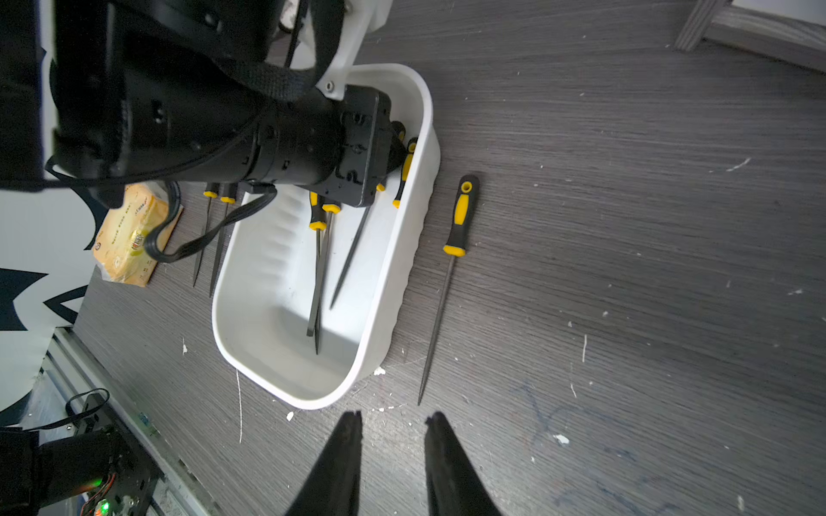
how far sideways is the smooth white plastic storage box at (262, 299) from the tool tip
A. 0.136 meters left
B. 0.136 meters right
A
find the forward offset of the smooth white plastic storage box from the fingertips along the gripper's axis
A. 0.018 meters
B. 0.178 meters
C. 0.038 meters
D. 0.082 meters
B
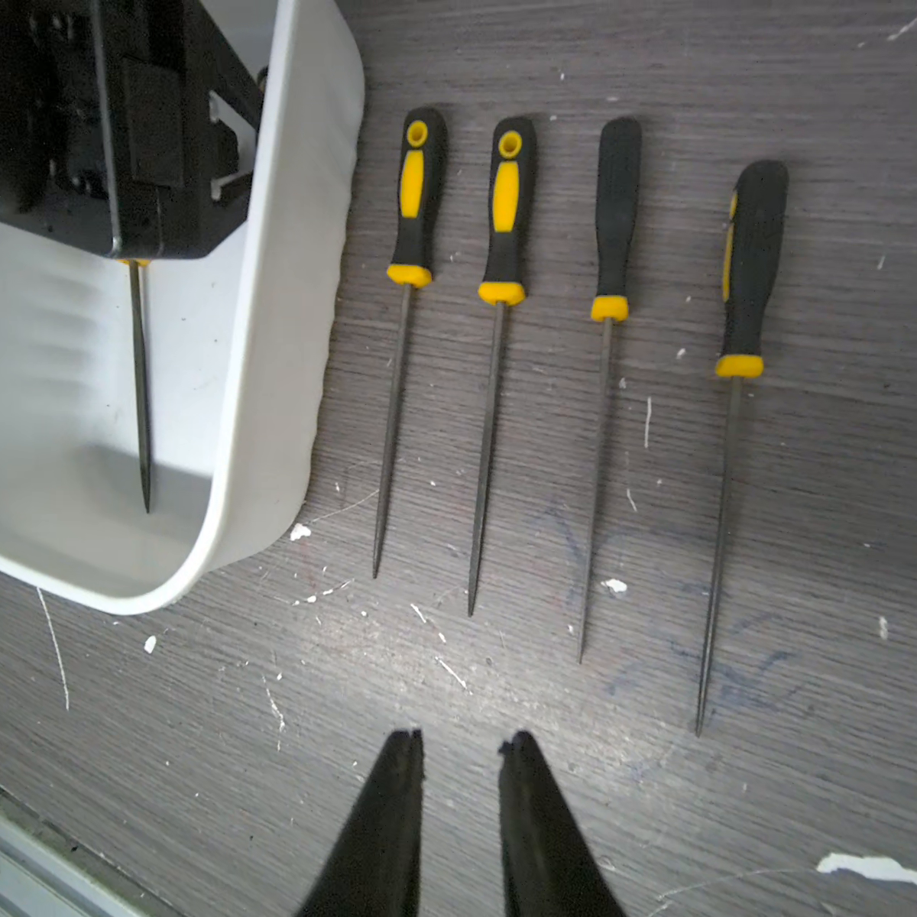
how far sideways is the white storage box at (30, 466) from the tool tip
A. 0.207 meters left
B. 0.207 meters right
A
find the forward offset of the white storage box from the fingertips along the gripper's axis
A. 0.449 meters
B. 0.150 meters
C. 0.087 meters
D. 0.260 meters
B
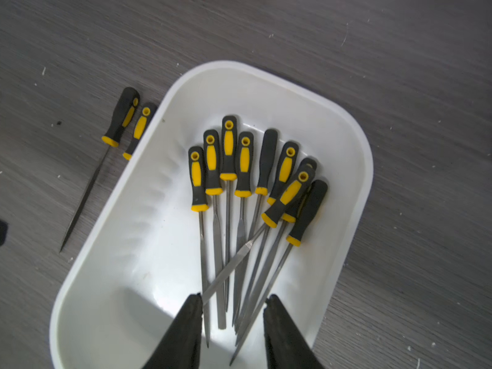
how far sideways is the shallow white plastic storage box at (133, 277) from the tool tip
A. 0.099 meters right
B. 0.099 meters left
B
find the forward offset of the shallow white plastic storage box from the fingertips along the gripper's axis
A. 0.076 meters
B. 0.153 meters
A
